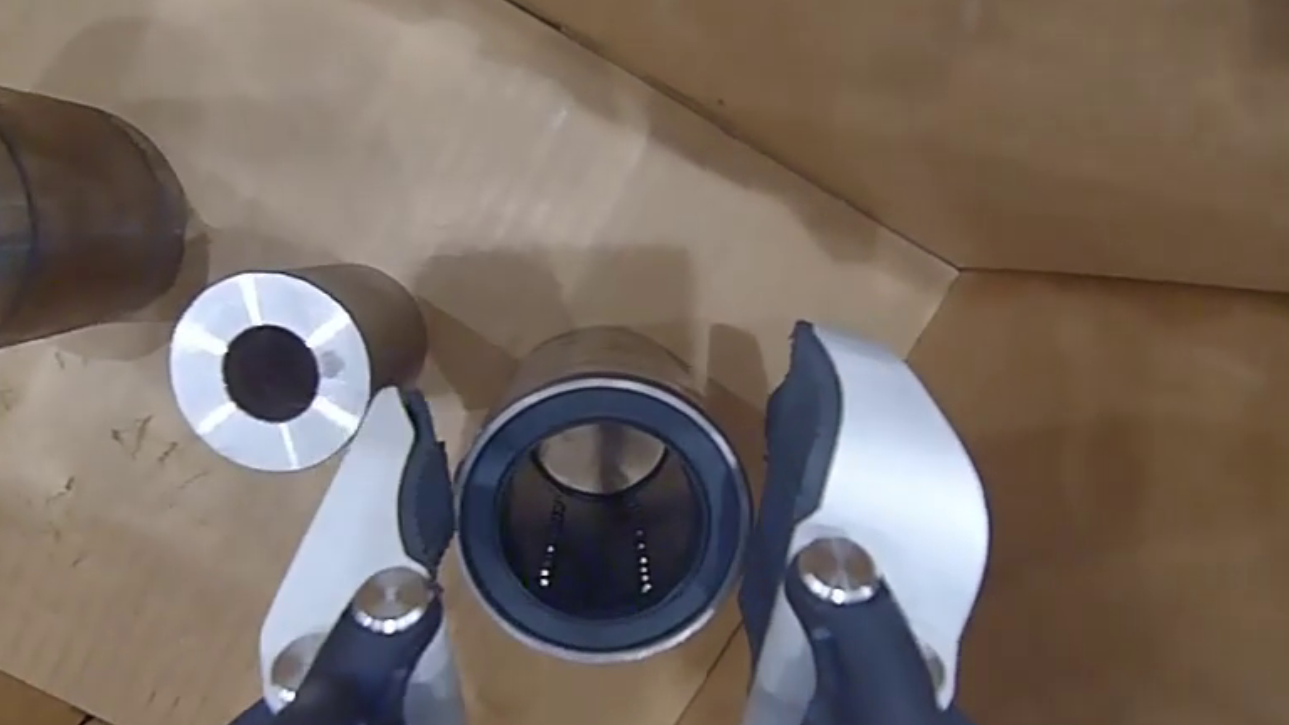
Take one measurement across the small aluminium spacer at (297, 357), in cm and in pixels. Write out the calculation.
True size ≈ 3.8 cm
Edges: (291, 272), (305, 469)
Size in the image = √((305 − 291)² + (469 − 272)²) = 197 px
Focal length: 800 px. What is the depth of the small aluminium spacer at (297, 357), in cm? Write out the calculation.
Depth = focal length × true size ÷ size in the image = 800 × 3.8 ÷ 197 = 15.4 cm
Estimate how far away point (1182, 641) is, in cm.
9.3
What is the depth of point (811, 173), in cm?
18.6
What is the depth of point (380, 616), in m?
0.087
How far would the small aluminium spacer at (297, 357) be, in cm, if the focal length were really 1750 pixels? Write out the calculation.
Depth = focal length × true size ÷ size in the image = 1750 × 3.8 ÷ 197 = 33.8 cm
